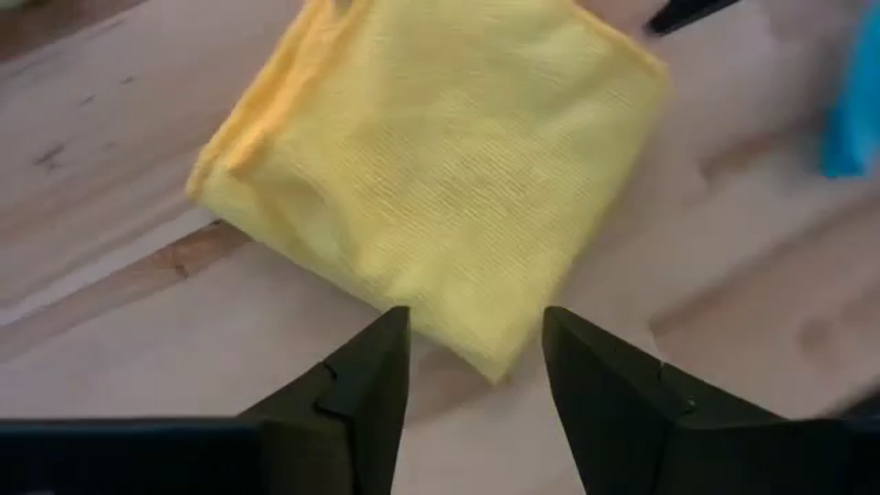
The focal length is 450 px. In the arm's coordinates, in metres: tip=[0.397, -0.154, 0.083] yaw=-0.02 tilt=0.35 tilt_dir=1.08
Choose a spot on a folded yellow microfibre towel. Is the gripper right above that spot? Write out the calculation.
Folded yellow microfibre towel: pixel (440, 179)
Where the gripper would land: (445, 296)
Offset right in the image ≈ -0.002 m
Offset up in the image ≈ 0.044 m
Image right, in the arm's axes = (cos(yaw), sin(yaw)) = (cos(-0.02), sin(-0.02)) = (1.000, -0.020)
Image up, in the arm's axes = (-sin(yaw), cos(yaw)) = (0.020, 1.000)
Move = offset right * image right + offset up * image up = -0.002 * (1.000, -0.020) + 0.044 * (0.020, 1.000) = (-0.001, 0.044) m
Target = tip + move = (0.397, -0.154) + (-0.001, 0.044) = (0.396, -0.110) m
Length of the move = sqrt((-0.001)^2 + 0.044^2) = 0.044 m
Lined up (within 0.02 m)? 0.044 >= 0.02, so no
